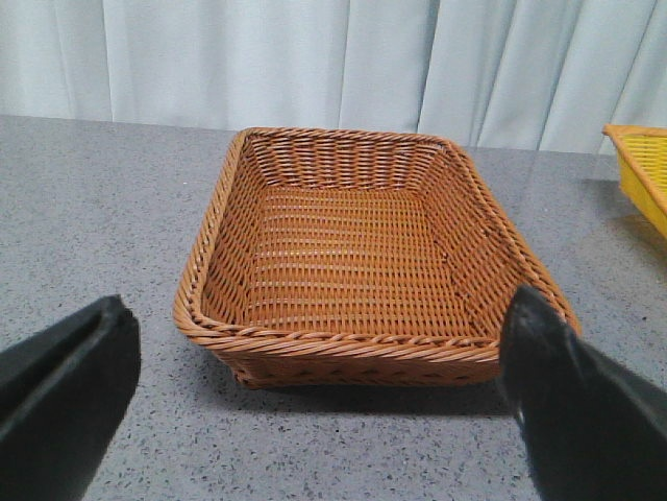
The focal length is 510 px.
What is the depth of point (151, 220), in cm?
49.6
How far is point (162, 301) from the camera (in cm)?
39.3
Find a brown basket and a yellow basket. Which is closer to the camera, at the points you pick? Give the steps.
Brown basket: at (357, 258), depth ≈ 45.0 cm
Yellow basket: at (640, 145), depth ≈ 59.9 cm
Depths: 45.0 < 59.9
Answer: brown basket
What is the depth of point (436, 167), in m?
0.550
